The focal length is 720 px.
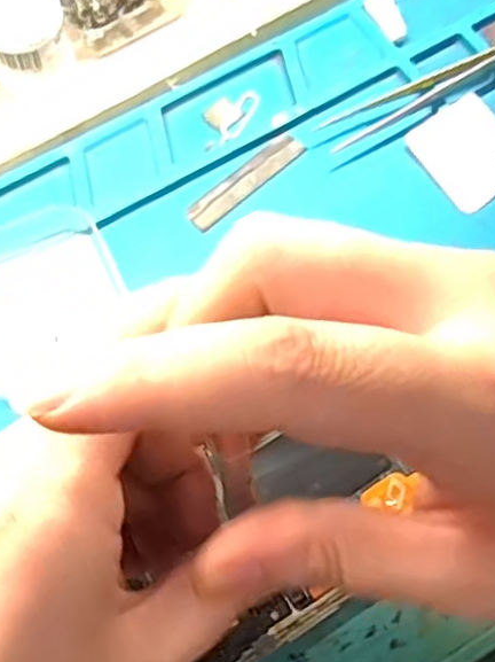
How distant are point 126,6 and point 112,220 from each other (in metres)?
0.11

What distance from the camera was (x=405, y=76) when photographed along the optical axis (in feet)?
1.06

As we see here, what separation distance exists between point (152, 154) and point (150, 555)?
17.4cm

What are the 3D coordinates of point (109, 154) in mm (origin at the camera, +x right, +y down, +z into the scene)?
(-57, -71, 307)

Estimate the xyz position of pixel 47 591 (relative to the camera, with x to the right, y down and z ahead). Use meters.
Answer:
(-0.038, 0.050, 0.132)

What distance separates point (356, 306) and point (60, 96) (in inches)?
9.27

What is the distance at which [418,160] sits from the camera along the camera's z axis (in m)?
0.31

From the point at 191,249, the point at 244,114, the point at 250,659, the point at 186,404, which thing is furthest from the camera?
the point at 244,114

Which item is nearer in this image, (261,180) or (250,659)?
(250,659)

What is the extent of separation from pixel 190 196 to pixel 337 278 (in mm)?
169

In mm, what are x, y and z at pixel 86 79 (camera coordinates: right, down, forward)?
(-72, -110, 336)

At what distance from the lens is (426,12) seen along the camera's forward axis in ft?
1.11

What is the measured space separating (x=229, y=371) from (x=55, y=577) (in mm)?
55

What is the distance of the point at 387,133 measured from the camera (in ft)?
1.03

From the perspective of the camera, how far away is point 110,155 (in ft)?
1.01

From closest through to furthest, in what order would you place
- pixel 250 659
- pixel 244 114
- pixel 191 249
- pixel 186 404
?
1. pixel 186 404
2. pixel 250 659
3. pixel 191 249
4. pixel 244 114

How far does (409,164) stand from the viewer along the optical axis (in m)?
0.31

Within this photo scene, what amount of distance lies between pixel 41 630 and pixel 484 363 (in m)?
0.10

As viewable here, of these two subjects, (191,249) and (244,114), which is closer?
(191,249)

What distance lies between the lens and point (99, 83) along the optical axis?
33.5 centimetres

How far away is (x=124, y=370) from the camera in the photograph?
122 millimetres

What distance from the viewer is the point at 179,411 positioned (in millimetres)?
120

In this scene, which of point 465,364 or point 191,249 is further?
point 191,249
